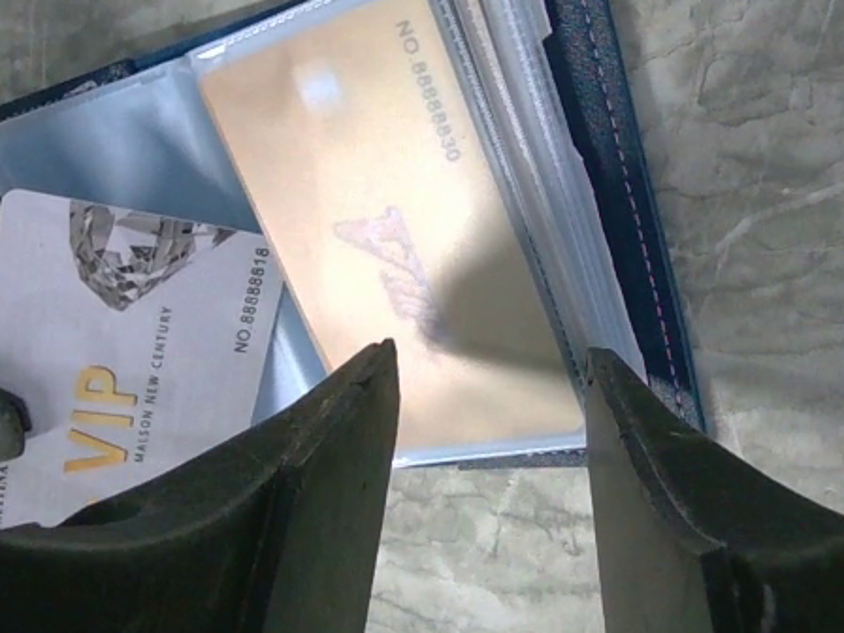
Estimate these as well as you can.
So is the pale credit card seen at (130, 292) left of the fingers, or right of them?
Left, judging by the image.
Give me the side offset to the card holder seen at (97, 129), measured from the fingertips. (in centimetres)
Approximately 8.6 centimetres left.
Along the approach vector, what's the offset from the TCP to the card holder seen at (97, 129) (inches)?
2.1 inches ahead.
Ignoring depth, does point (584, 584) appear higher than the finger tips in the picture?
No.
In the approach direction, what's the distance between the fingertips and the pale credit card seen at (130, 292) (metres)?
Around 0.027 metres to go.
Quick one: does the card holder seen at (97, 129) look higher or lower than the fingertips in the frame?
The card holder seen at (97, 129) is higher in the frame.
